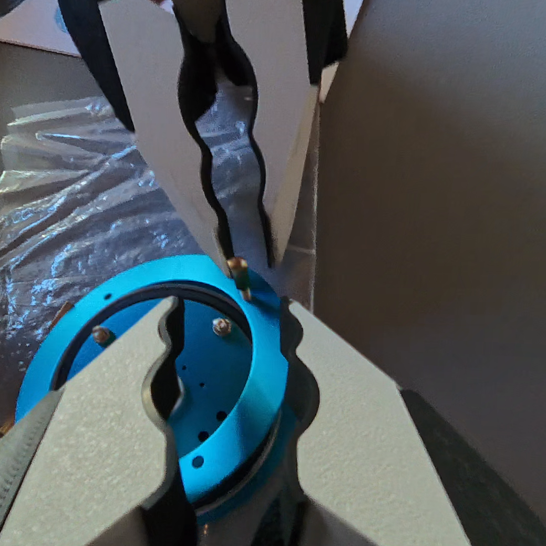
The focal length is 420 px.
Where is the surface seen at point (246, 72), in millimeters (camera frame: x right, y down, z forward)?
(-10, -69, 166)

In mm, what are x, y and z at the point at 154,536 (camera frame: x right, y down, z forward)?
(-20, 44, 63)

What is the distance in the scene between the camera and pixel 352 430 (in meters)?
0.081

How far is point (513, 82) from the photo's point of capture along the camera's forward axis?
0.245 meters

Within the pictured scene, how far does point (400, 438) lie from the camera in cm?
7.9

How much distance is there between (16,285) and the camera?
8.25 inches

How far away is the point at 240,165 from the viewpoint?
23.3 cm

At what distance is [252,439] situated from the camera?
13.9 cm

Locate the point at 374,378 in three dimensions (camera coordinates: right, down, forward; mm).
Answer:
(23, 25, 97)

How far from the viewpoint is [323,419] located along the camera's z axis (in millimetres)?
83

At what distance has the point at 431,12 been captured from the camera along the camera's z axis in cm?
27.0

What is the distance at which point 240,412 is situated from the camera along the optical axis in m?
0.144
